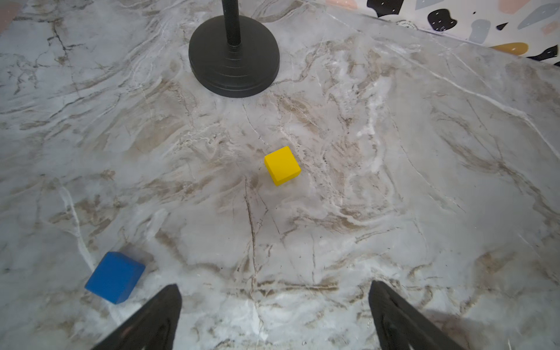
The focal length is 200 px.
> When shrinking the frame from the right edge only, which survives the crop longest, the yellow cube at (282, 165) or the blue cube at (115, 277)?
the blue cube
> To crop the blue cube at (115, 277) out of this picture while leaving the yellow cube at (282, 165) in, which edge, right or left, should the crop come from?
left
